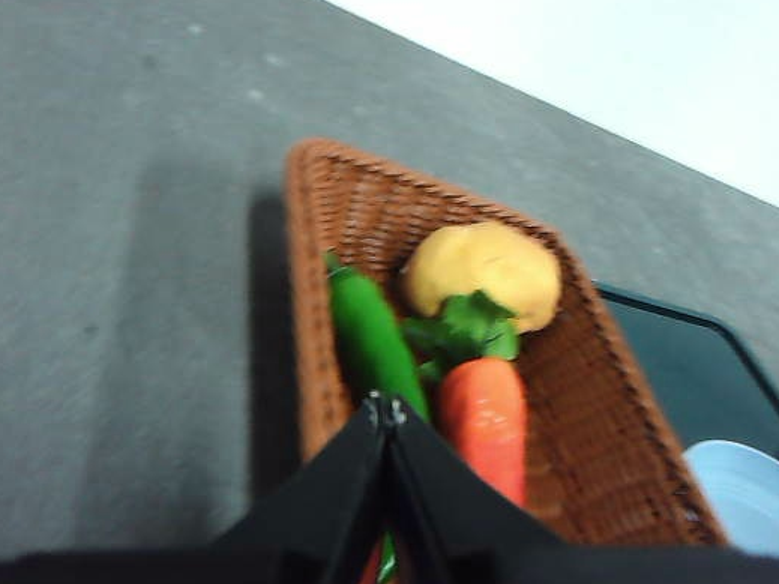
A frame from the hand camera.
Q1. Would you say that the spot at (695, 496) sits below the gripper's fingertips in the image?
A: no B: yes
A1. B

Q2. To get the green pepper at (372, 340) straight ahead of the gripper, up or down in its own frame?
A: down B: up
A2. A

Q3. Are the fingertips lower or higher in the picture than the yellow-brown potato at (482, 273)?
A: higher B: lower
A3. B

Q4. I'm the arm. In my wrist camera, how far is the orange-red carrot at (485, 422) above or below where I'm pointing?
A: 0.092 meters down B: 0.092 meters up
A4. A

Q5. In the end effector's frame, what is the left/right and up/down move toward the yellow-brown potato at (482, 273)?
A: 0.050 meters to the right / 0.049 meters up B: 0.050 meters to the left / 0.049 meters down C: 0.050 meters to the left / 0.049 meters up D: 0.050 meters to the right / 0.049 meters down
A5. D

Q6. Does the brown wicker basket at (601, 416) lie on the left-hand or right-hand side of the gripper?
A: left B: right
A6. B

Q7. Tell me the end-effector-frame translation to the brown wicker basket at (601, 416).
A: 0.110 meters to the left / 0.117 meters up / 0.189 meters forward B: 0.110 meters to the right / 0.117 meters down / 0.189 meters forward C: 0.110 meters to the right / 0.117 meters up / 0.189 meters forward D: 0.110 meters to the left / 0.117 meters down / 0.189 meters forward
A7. B

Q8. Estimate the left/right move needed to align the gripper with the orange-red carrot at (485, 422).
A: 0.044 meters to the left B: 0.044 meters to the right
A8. B

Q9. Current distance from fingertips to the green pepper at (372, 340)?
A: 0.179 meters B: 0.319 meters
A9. A

